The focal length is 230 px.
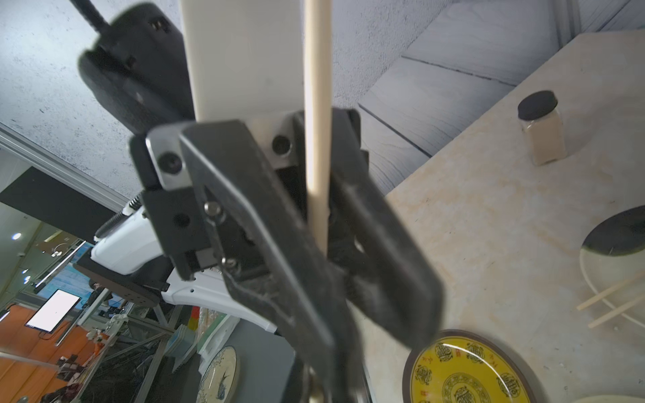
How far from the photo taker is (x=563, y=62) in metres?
0.462

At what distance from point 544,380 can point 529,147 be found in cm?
30.7

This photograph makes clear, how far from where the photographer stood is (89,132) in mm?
492

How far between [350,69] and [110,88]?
460 mm

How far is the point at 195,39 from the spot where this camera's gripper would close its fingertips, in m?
0.117

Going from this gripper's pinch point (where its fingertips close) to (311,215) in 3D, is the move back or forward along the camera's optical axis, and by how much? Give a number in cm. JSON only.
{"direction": "back", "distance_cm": 2.0}

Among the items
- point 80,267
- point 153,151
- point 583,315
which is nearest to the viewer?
point 153,151

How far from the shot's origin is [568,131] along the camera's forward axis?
0.381 metres

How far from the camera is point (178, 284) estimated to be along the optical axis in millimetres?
346

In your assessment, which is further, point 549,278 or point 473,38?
point 473,38

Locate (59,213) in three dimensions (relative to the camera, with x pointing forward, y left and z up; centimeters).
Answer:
(61.1, 70.2, 0.4)

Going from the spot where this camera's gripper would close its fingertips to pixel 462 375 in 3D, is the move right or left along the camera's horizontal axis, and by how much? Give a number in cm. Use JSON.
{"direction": "right", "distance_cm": 19.2}

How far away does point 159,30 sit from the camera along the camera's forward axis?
0.123 meters

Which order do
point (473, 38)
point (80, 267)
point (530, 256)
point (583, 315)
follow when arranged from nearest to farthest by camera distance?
point (583, 315)
point (80, 267)
point (530, 256)
point (473, 38)

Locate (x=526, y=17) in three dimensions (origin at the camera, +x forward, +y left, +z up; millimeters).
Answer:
(472, -433, 384)

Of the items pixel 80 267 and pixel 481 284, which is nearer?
pixel 80 267

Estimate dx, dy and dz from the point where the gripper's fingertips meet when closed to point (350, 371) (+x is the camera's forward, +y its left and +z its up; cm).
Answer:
(-5.0, -0.6, 2.1)

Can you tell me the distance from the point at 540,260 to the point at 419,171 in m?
0.305

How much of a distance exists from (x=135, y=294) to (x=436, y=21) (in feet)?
2.315

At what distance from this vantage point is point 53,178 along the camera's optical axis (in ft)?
1.804

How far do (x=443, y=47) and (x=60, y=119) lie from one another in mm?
822

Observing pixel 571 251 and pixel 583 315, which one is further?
pixel 571 251

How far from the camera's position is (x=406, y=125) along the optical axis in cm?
56.4

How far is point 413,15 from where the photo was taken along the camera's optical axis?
0.455 m

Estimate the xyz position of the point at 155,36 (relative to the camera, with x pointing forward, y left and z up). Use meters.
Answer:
(0.122, 0.088, 0.089)

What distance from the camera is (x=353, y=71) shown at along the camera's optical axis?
19.39 inches

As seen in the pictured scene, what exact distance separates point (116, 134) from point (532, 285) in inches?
31.72
